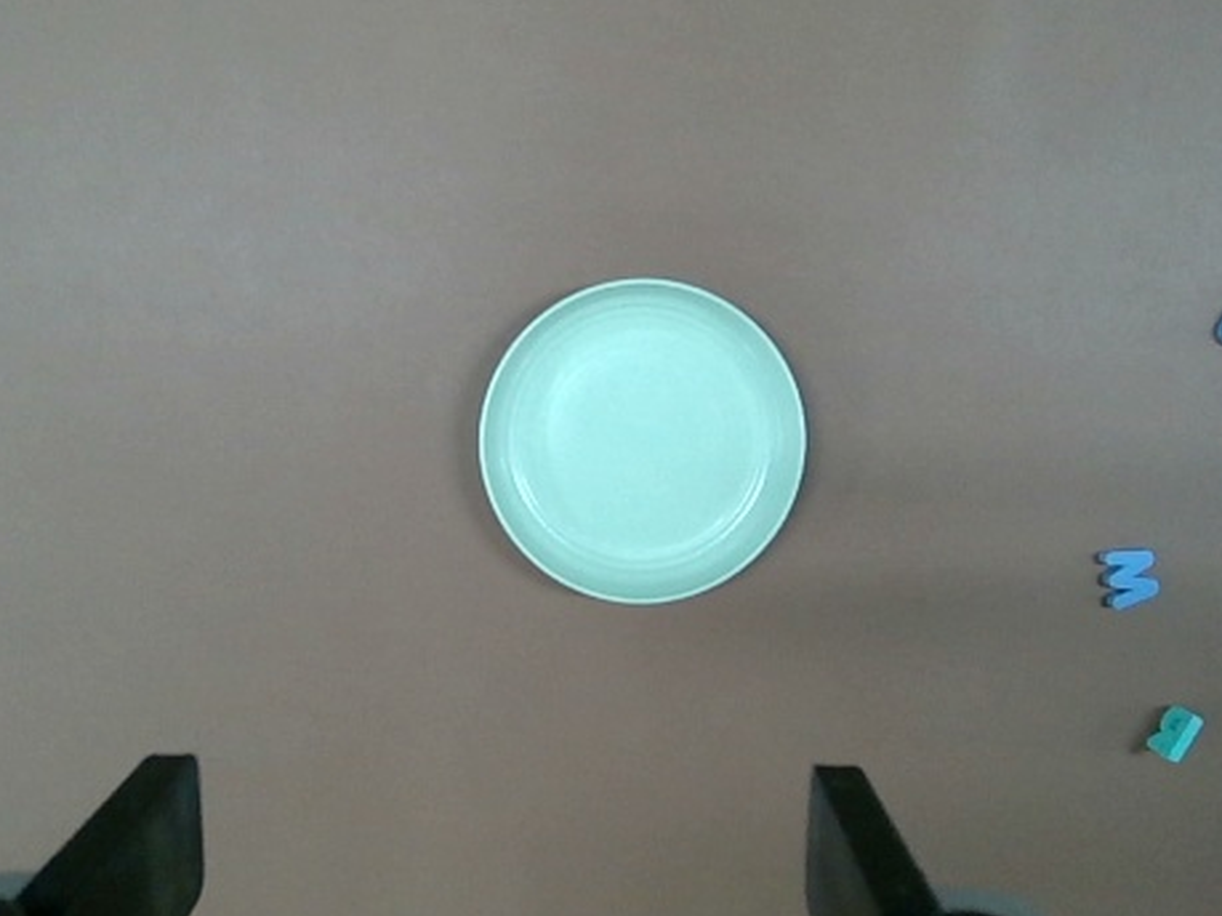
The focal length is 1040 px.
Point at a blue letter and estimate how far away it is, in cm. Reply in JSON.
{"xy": [1130, 563], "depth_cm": 66.8}
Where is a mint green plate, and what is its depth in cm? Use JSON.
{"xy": [645, 430], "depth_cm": 65.5}
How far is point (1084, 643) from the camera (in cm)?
67.6
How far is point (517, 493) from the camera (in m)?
0.65
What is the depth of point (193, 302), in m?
0.65
